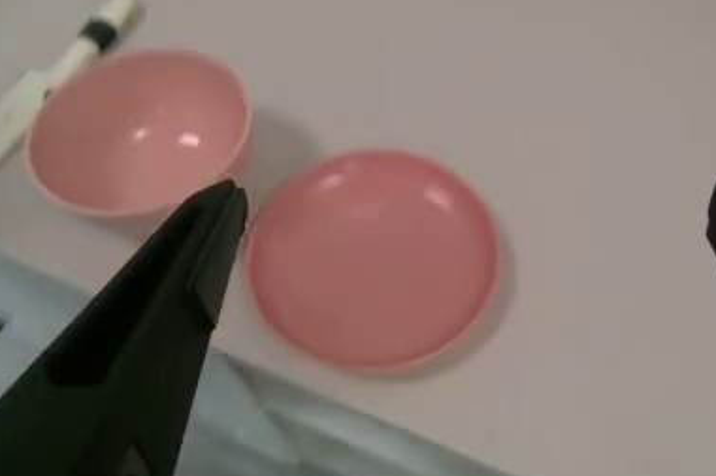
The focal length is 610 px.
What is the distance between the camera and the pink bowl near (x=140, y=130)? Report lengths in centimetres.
About 47.3 cm.
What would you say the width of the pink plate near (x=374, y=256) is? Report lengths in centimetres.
About 17.0 cm.
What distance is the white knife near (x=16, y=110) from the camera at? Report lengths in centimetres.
About 50.2 cm.
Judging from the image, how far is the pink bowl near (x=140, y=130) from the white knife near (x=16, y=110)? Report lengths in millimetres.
About 123 mm.
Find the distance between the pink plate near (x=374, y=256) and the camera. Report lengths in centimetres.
About 43.7 cm.
